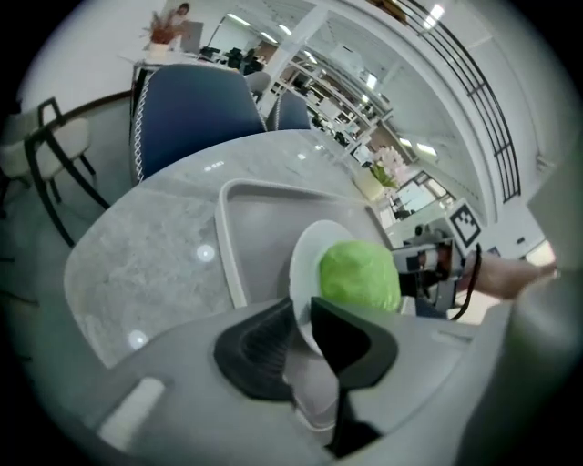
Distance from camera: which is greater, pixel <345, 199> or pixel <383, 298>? pixel <345, 199>
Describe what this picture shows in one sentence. A fisheye view from a gripper shows a round green object like a cabbage and a white plate on a grey tray on a table, with a second gripper reaching in from the right and an office behind.
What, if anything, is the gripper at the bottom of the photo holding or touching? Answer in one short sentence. The black-tipped gripper appears to be at the edge of the white plate.
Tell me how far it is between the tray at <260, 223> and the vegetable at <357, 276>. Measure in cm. 11.1
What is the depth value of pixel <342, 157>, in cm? 63.5
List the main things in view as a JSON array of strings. ["table", "tray", "white plate", "round green object", "black gripper fingers", "second gripper", "blue chairs", "flowers", "person", "ceiling lights", "railing"]
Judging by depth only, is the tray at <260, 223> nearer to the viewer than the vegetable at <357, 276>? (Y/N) N
